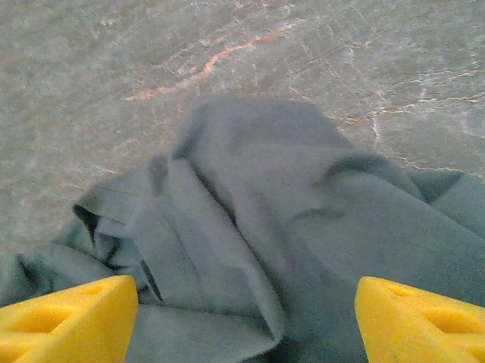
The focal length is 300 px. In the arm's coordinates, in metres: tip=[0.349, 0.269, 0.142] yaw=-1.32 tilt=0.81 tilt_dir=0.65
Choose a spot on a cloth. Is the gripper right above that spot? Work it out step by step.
Cloth: at (246, 232)
Spot straight below the gripper: (301, 278)
Error right in the picture ~ -0.030 m
Error up in the picture ~ 0.026 m
Picture right, in the arm's axes = (cos(yaw), sin(yaw)) = (cos(-1.32), sin(-1.32)) = (0.248, -0.969)
Picture up, in the arm's axes = (-sin(yaw), cos(yaw)) = (0.969, 0.248)
Move = error right * picture right + error up * picture up = -0.030 * (0.248, -0.969) + 0.026 * (0.969, 0.248) = (0.018, 0.036) m
Target = tip + move = (0.349, 0.269) + (0.018, 0.036) = (0.367, 0.305) m
Distance to move = sqrt(0.018**2 + 0.036**2) = 0.040 m
Lined up (within 0.02 m)? 0.040 >= 0.02, so no
